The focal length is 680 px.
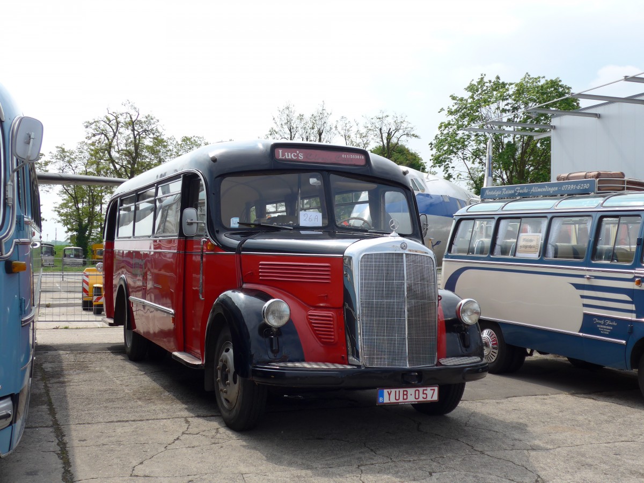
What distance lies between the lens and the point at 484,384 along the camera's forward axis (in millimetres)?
8953

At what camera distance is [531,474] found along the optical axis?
17.0ft

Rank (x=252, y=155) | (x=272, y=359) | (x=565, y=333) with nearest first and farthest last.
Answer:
(x=272, y=359) → (x=252, y=155) → (x=565, y=333)

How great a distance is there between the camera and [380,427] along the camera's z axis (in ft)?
21.3

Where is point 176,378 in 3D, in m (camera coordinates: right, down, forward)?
(-1.90, 1.79, 8.91)

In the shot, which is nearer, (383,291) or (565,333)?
(383,291)

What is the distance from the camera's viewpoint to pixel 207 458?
17.8 feet

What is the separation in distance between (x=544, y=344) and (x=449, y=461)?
4117 millimetres

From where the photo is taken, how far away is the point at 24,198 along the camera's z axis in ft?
18.9

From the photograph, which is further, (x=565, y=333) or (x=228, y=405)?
(x=565, y=333)

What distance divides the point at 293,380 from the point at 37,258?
3.68 meters

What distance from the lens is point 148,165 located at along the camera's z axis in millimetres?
50031

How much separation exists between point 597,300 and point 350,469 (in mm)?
4510

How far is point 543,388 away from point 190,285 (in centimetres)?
473

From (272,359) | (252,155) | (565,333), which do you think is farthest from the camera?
(565,333)

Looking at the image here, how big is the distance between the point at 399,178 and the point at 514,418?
286cm

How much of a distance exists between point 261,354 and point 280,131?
4607 centimetres

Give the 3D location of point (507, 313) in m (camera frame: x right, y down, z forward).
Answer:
(2.64, 1.03, 9.70)

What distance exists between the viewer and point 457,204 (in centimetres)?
2475

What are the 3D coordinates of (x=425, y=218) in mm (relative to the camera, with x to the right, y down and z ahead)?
(1213, -266, 7961)

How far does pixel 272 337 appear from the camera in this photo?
18.8 feet

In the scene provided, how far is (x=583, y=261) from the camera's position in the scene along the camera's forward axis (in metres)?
8.57
